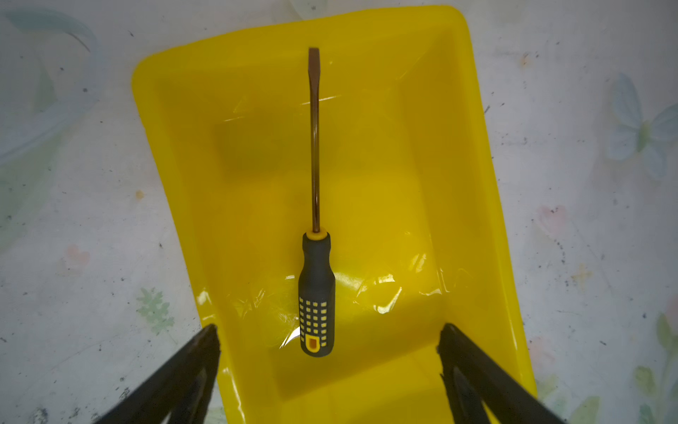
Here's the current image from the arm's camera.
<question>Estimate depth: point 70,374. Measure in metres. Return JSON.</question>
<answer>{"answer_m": 0.176}</answer>
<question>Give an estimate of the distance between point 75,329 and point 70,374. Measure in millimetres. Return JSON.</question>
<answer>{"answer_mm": 32}</answer>
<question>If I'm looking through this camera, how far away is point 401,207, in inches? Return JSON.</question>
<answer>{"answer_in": 8.2}</answer>
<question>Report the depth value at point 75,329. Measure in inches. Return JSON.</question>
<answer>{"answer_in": 6.9}</answer>
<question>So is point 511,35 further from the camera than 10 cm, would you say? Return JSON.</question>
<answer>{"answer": true}</answer>
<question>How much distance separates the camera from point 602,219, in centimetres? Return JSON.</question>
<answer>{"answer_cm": 24.8}</answer>
